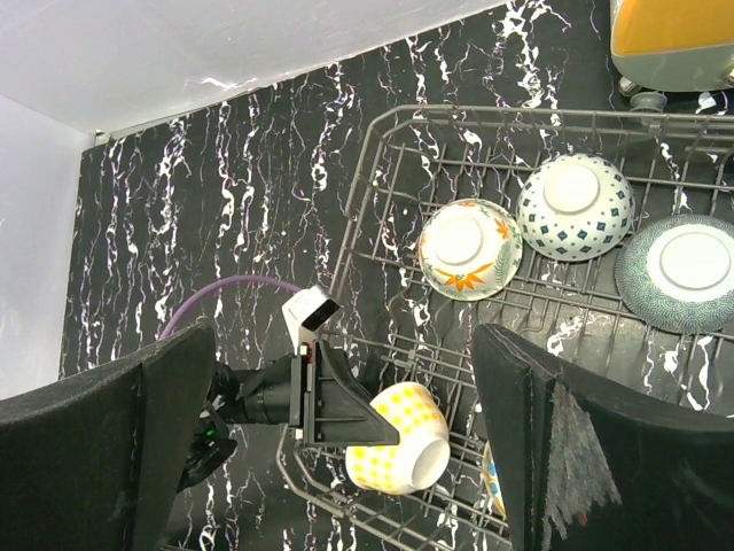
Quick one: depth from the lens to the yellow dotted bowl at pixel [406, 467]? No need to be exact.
The depth is 42 cm.
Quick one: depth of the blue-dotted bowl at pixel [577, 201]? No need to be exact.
The depth is 44 cm.
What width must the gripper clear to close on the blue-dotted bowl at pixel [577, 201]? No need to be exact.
It measures about 11 cm.
